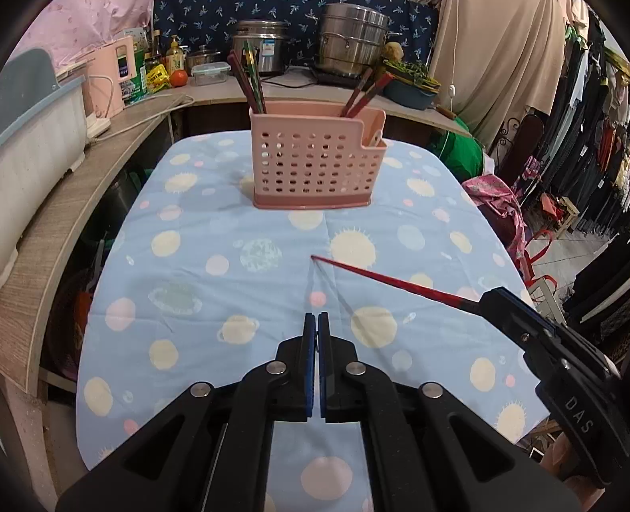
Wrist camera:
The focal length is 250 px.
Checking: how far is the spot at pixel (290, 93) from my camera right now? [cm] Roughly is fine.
The camera is separated from the spot at pixel (290, 93) by 66 centimeters.
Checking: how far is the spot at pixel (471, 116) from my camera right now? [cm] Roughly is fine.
The camera is separated from the spot at pixel (471, 116) by 110 centimeters.
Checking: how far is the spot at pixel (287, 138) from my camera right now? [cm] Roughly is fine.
The camera is separated from the spot at pixel (287, 138) by 27 centimeters.
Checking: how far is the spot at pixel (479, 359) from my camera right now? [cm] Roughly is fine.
The camera is separated from the spot at pixel (479, 359) by 24 centimeters.
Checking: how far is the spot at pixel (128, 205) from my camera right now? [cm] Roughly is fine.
The camera is separated from the spot at pixel (128, 205) by 52 centimeters.
